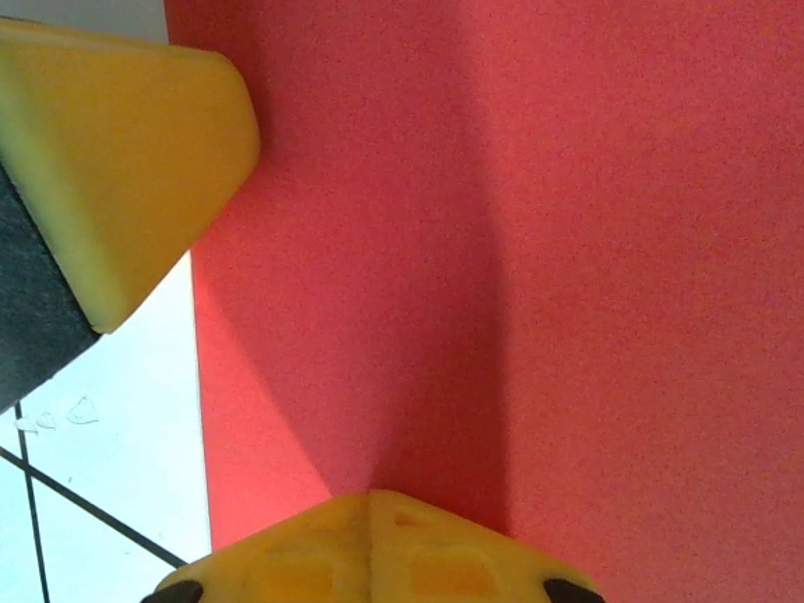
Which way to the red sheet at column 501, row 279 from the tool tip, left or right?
right
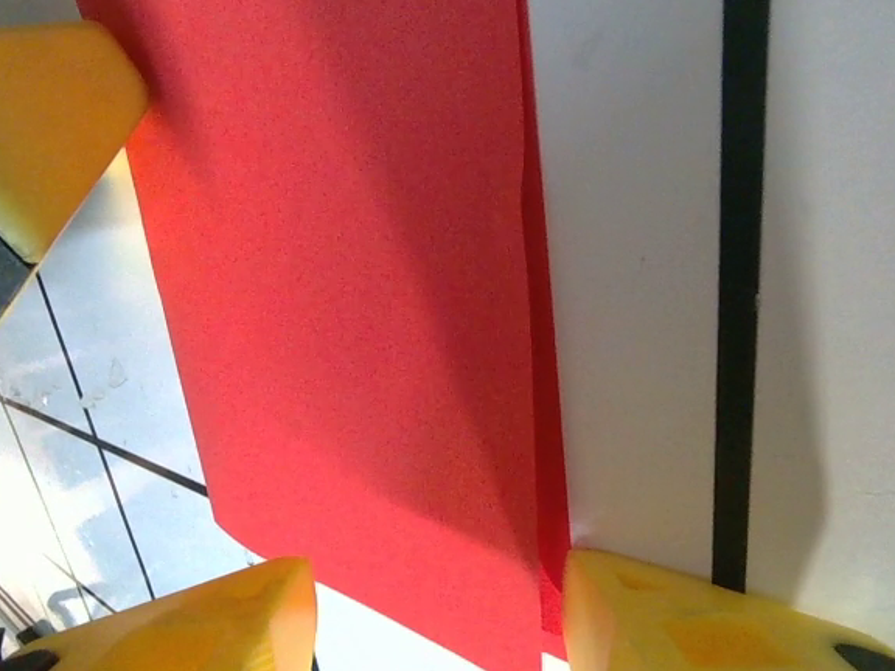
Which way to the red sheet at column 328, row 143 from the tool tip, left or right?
left
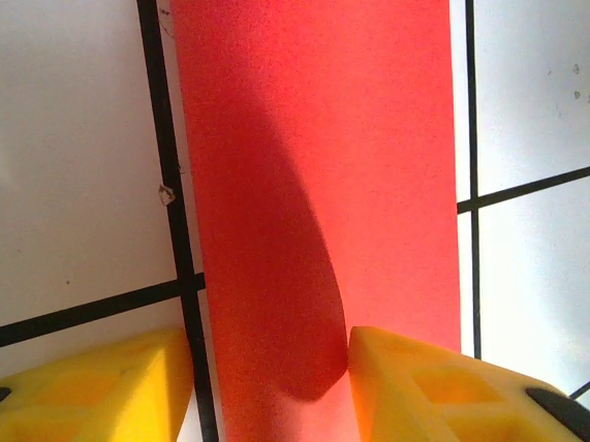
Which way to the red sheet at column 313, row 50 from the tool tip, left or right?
right
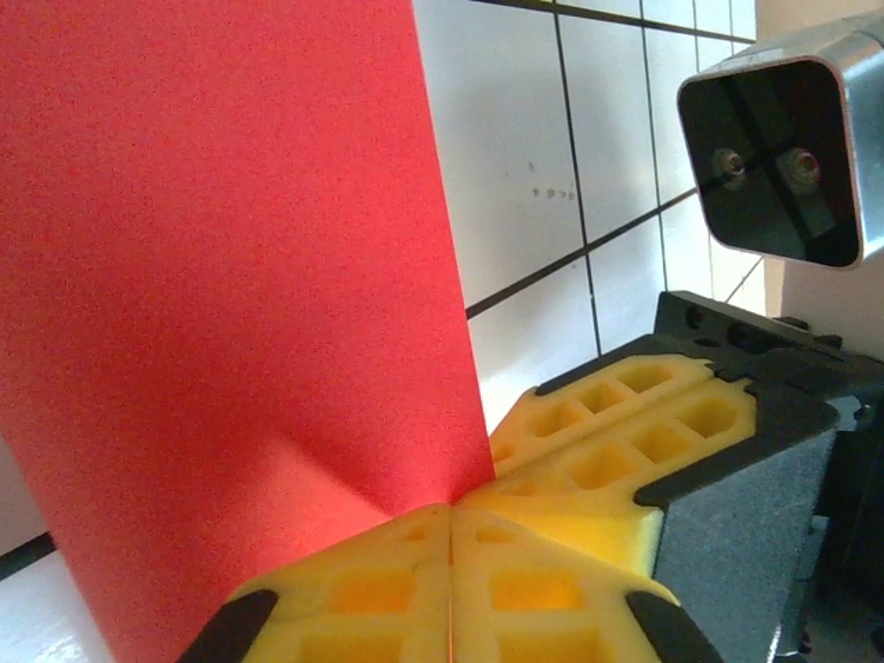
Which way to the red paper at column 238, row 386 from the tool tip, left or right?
left
